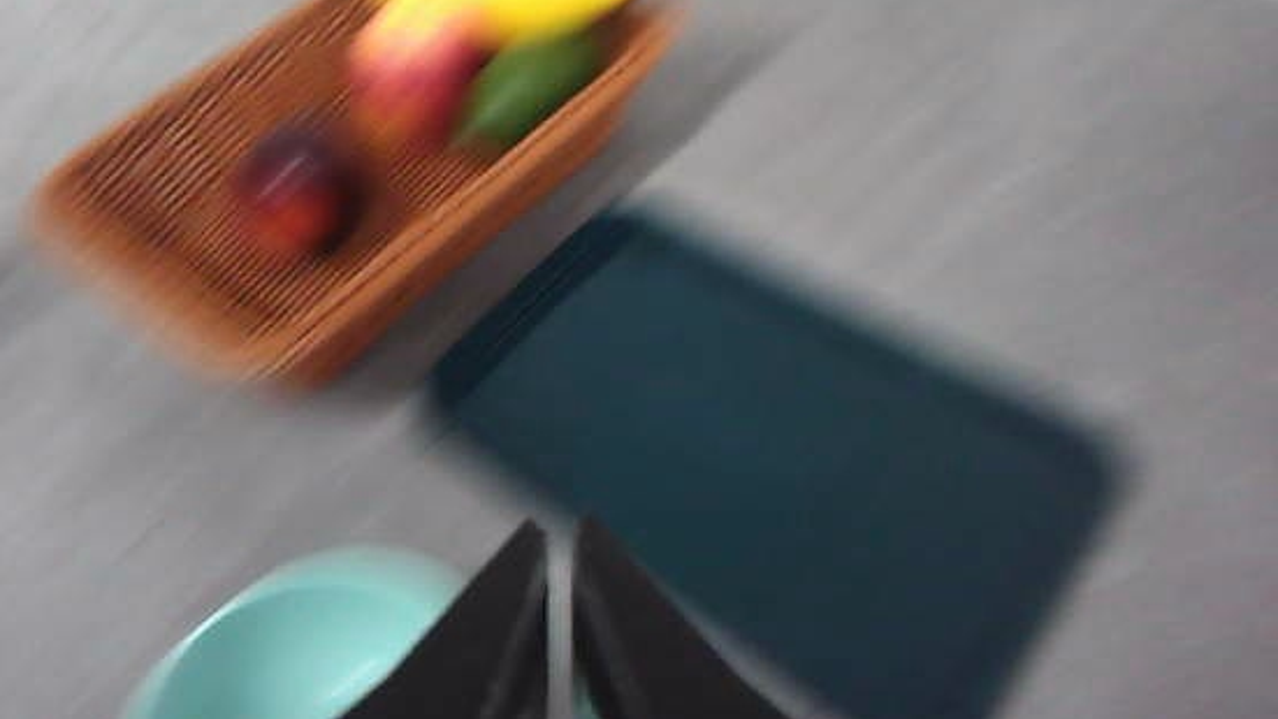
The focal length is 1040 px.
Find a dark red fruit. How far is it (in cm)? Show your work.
Position in the image: (295, 184)
Edges: (251, 152), (340, 241)
Size in the image = √((340 - 251)² + (241 - 152)²) = 126 px
Physical size ≈ 5.9 cm
Depth = focal length × physical size / size in the image = 1040 × 5.9 / 126 = 48.7 cm
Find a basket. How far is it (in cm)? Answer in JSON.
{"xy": [135, 212], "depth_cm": 54.2}
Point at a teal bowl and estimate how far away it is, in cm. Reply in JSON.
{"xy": [311, 636], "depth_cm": 37.7}
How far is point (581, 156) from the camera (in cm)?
55.6
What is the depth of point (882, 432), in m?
0.438
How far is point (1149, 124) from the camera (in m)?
0.550
